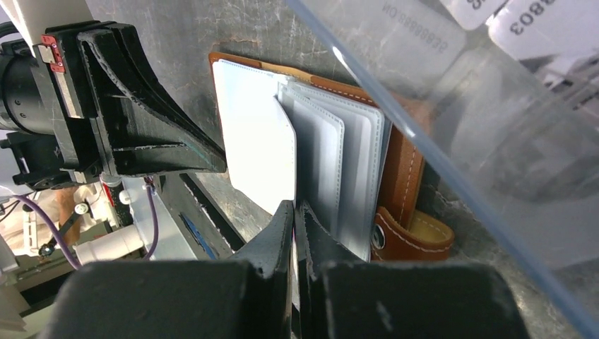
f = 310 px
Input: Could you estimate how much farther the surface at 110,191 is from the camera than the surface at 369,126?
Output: 740 millimetres
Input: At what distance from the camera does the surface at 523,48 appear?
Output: 67 millimetres
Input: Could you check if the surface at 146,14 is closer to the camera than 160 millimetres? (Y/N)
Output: N
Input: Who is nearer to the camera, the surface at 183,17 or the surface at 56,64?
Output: the surface at 56,64
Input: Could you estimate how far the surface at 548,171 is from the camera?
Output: 85 millimetres
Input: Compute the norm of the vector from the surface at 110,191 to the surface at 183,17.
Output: 789 millimetres
